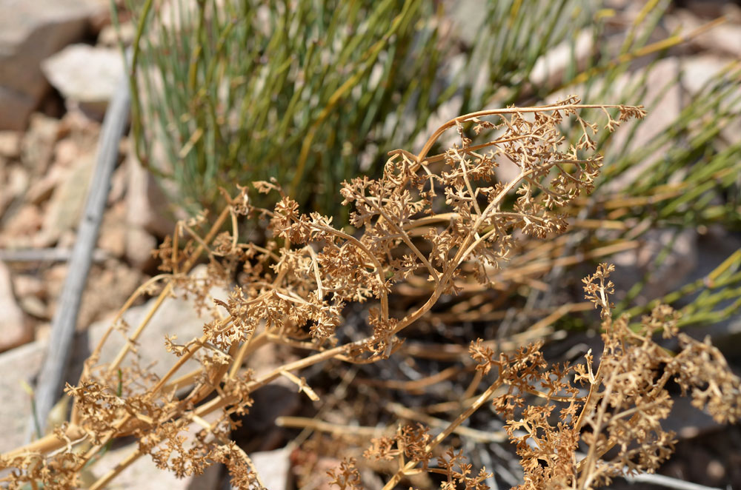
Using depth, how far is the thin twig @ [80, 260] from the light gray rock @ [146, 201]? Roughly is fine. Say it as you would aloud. four centimetres
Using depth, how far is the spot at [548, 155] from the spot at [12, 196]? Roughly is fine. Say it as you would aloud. thirty-five centimetres
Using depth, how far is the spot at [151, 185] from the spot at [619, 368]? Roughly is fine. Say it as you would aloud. twenty-eight centimetres
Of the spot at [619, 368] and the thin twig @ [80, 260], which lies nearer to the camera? the spot at [619, 368]
